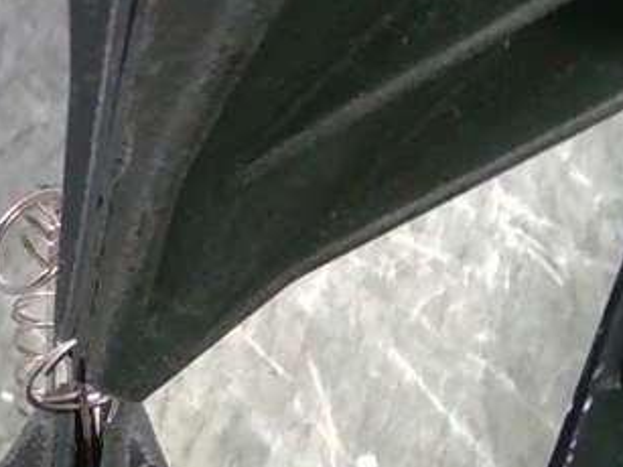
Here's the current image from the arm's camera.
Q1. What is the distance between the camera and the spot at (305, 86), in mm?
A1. approximately 95 millimeters

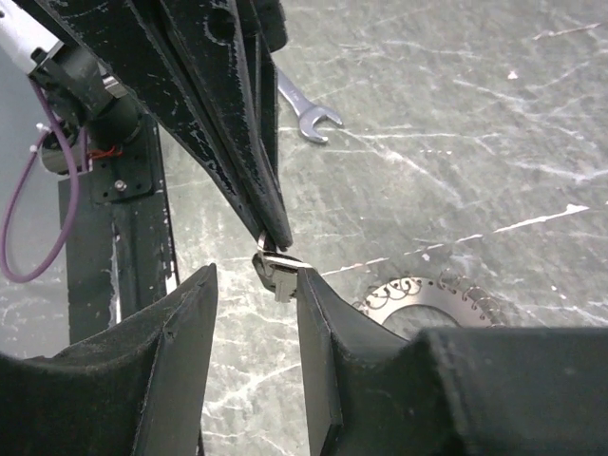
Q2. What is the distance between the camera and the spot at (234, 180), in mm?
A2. approximately 138 millimeters

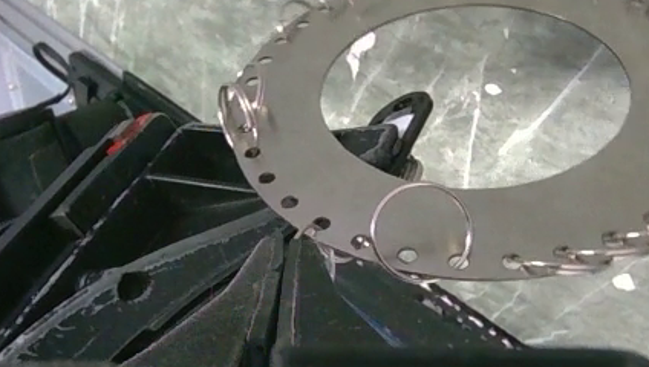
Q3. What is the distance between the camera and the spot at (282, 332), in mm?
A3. approximately 89 millimeters

